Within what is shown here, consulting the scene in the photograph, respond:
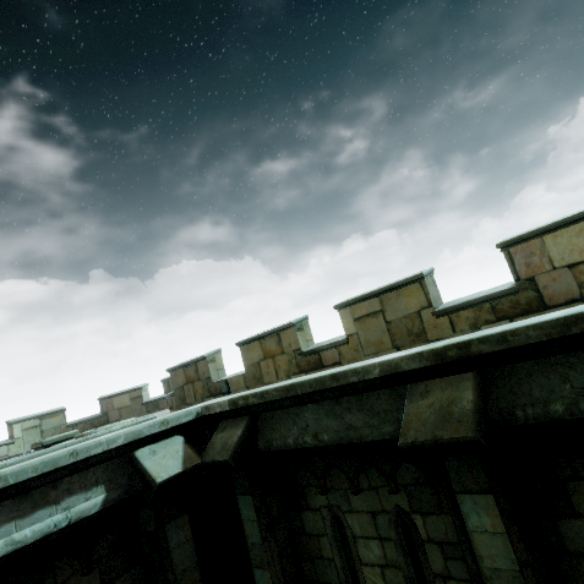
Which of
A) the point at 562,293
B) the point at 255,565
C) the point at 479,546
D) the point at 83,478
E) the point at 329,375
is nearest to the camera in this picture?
the point at 479,546

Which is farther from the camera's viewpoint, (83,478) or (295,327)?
(295,327)

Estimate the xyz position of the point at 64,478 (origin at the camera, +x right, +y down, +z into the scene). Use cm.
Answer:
(-270, 221, 496)

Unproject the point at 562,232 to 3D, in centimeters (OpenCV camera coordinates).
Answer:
(444, -98, 616)

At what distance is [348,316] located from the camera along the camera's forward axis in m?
9.05

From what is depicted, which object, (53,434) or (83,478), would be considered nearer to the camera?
(83,478)

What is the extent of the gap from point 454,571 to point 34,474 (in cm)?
472

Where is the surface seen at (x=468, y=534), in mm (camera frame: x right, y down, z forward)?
(1604, 2186, 3610)

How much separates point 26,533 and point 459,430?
476 centimetres

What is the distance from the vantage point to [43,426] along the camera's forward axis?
1908 cm

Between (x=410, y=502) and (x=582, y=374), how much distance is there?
2.38m

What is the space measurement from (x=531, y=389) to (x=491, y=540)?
136cm

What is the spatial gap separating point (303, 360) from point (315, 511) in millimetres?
4767

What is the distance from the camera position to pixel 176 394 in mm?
13939

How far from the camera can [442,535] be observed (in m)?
4.26

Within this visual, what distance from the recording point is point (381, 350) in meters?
8.53

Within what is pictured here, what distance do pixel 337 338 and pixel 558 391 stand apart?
6510mm

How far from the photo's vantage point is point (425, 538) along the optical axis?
4394mm

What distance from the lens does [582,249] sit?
237 inches

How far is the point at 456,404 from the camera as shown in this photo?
3483 millimetres

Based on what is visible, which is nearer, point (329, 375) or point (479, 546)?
point (479, 546)

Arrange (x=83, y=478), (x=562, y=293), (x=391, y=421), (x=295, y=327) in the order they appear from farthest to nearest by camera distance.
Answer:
1. (x=295, y=327)
2. (x=562, y=293)
3. (x=83, y=478)
4. (x=391, y=421)

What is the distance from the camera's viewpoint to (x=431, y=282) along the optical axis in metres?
8.04
